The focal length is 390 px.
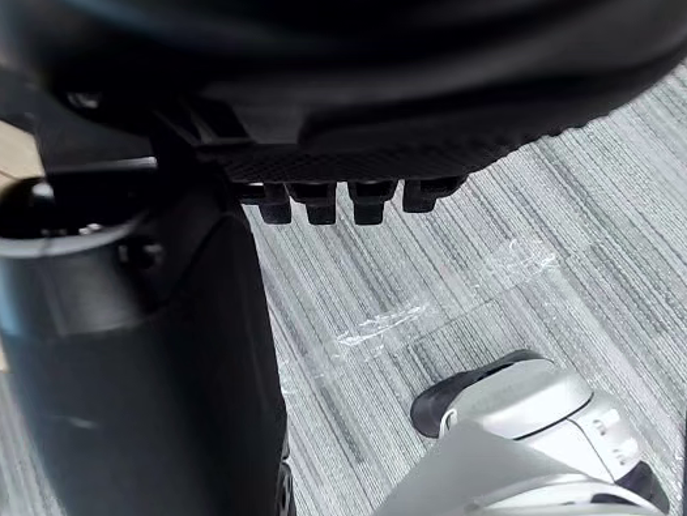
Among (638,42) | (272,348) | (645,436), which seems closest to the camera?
(638,42)

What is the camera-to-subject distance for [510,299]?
1.900ft

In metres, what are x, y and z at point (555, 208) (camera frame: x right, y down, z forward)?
(0.310, -0.072, 0.597)

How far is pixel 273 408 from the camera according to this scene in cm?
7.1

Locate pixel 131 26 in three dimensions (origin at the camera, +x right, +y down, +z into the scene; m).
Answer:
(-0.022, -0.024, 0.041)

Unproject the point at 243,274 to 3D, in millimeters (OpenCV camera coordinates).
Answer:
(-16, 3, 63)

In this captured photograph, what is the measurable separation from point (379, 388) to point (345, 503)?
171 mm

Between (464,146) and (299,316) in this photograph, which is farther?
(299,316)

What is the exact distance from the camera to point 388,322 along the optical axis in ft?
1.976

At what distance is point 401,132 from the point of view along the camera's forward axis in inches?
2.29

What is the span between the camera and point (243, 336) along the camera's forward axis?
0.061 meters

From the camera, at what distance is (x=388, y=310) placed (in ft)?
1.989

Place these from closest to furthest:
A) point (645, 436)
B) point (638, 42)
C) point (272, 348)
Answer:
point (638, 42)
point (272, 348)
point (645, 436)

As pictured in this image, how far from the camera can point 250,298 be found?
65 millimetres

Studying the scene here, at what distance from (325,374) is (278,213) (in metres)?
0.520

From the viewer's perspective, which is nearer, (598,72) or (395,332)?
(598,72)

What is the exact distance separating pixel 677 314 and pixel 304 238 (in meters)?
0.532

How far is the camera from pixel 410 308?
600 mm

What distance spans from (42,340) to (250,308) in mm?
28

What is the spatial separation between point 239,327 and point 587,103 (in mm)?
58

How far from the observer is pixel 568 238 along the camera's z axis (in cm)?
58.4

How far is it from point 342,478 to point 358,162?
23.71 inches

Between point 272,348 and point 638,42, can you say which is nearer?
point 638,42
